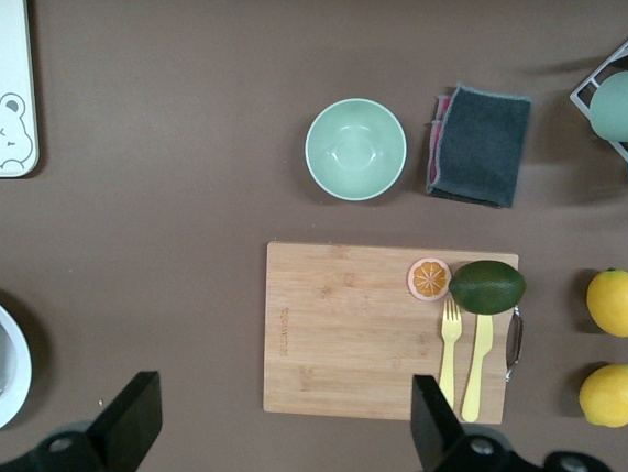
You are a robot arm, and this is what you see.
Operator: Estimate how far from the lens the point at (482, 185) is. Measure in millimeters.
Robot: 529 mm.
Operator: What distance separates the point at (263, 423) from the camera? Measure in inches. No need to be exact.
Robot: 24 in.
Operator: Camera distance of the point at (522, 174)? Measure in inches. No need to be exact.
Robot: 22 in.
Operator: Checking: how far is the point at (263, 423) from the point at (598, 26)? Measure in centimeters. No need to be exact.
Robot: 69 cm.
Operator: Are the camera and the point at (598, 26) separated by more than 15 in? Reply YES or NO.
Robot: YES.
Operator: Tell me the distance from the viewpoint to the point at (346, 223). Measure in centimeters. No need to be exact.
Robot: 57 cm.
